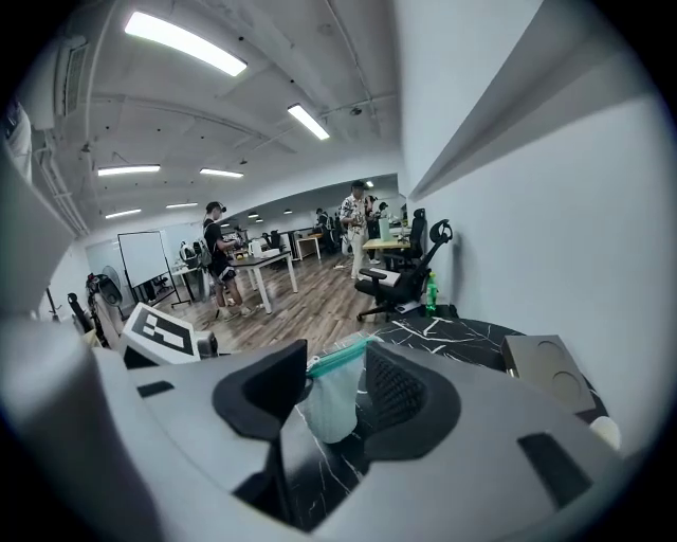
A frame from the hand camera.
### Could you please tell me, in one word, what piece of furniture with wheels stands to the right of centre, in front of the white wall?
Chair

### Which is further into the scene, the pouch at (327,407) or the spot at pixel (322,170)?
the spot at pixel (322,170)

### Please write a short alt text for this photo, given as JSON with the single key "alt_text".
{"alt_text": "Fisheye view past two dark gripper jaws at a dark, white-veined table, with people standing in a wood-floored office beyond"}

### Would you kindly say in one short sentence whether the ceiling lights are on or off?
The ceiling lights are on.

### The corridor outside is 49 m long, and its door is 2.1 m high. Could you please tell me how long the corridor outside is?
49 m

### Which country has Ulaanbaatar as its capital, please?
Mongolia

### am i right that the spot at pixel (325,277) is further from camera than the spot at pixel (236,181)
no

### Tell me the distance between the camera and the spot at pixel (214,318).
7.0 ft

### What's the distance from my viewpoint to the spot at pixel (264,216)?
17.3 ft

